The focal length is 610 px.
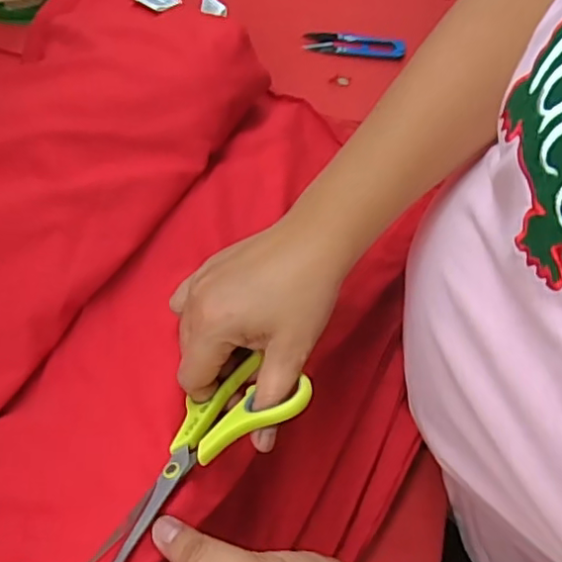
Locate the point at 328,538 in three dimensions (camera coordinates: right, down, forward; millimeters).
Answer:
(35, 196, 462)

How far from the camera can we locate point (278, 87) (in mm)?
617

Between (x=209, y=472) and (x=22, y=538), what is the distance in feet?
0.379

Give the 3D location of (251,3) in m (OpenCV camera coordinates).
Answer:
(-0.035, -0.310, 0.682)

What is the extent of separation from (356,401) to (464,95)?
0.254 meters

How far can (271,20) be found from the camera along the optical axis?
26.84 inches

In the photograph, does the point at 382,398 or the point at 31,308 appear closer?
the point at 31,308

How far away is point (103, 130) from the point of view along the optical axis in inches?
18.00

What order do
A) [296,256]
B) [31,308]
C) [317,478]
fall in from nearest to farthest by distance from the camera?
1. [296,256]
2. [31,308]
3. [317,478]

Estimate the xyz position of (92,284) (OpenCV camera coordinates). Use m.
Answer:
(-0.142, 0.003, 0.446)

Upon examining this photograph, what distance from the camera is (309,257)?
0.372 meters

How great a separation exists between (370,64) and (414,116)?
283mm

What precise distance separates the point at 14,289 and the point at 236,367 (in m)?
0.169

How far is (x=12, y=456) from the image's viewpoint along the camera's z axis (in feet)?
1.295

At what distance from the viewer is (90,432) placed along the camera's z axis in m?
0.398

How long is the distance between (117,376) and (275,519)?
0.539 ft

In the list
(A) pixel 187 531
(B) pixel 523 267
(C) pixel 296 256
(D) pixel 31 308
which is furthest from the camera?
(D) pixel 31 308

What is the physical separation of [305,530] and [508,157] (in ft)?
1.043

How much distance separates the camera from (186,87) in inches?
18.71

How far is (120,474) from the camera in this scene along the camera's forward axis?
0.372 m

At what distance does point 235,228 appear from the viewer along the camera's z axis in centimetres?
48.7

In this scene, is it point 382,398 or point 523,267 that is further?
point 382,398

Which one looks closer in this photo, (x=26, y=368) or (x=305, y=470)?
(x=26, y=368)
